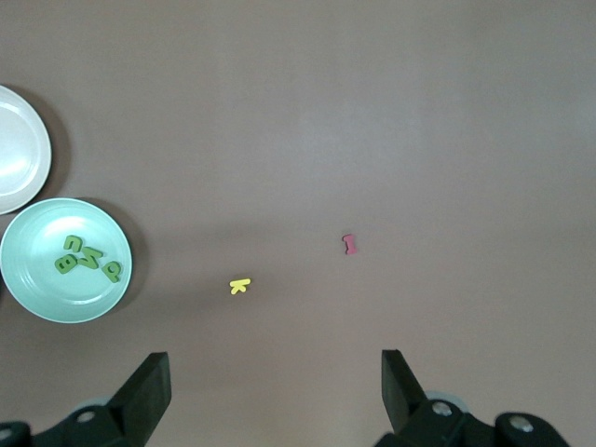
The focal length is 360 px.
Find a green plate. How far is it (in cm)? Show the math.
Position in the image: (65, 251)
Edges: (66, 198), (66, 322)
Span in the image = 322 − 198 = 124 px
Real span ≈ 19.8 cm
Distance from the camera = focal length × real span / span in the image = 360 × 19.8 / 124 = 57.5 cm
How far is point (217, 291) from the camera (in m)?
0.602
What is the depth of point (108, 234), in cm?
57.5
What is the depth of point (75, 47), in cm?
54.5
